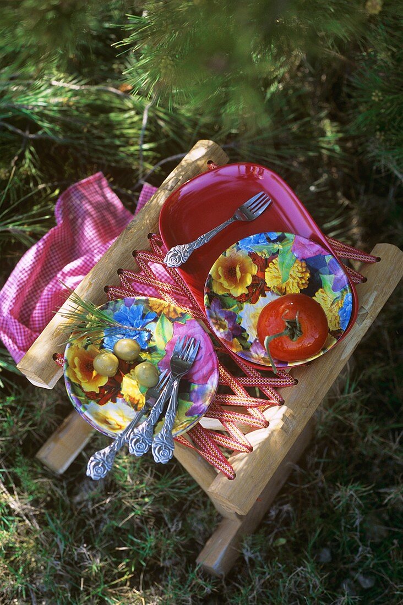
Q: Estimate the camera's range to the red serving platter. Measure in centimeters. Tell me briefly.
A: 110.6 cm, roughly.
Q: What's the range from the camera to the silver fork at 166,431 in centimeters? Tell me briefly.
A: Roughly 97.8 cm from the viewpoint.
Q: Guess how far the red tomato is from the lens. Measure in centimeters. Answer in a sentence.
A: It's 98.2 cm away.
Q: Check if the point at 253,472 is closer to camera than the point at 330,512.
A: yes
